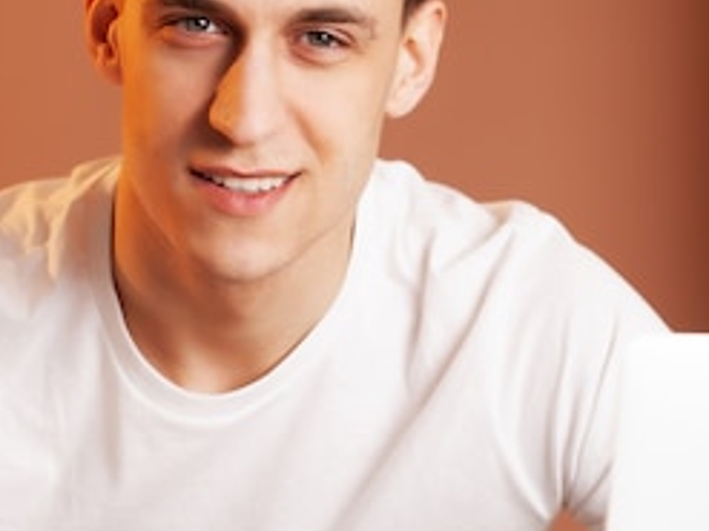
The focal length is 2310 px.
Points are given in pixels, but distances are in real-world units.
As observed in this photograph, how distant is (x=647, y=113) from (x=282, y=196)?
126 cm

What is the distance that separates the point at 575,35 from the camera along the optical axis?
299cm

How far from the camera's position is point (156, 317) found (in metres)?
1.92

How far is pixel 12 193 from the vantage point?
2.08m

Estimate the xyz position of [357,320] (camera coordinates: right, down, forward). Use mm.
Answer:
(2, 46, 1961)

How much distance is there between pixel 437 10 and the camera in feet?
6.71

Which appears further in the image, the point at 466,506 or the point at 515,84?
the point at 515,84

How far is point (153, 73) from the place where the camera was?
1795 millimetres

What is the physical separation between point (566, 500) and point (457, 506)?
0.13 m

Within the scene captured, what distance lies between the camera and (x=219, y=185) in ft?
5.92

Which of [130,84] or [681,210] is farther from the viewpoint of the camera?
[681,210]

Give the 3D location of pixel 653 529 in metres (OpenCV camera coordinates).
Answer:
(0.15, 0.13, 1.13)

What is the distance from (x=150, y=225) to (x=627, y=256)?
1.19m

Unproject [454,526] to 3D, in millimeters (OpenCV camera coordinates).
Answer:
(84, 218, 1924)

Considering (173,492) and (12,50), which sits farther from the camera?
(12,50)

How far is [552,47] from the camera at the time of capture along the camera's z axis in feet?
9.84

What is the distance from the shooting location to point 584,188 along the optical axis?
299 cm

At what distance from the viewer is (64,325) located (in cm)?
192

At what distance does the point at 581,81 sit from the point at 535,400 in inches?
44.2

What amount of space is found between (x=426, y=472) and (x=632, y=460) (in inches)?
31.3

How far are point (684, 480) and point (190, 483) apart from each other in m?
0.83
